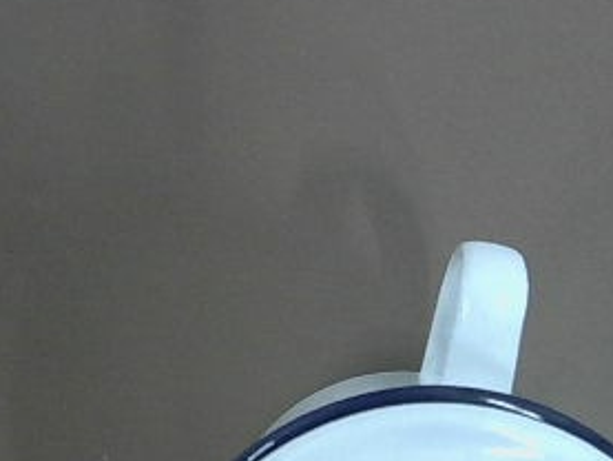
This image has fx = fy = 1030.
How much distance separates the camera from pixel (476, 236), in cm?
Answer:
28.2
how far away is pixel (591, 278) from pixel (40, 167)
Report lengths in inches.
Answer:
6.1
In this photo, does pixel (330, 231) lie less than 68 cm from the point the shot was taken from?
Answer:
Yes.
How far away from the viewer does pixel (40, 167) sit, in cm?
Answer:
28.6
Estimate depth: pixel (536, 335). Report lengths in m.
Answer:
0.281
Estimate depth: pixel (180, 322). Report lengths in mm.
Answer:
283
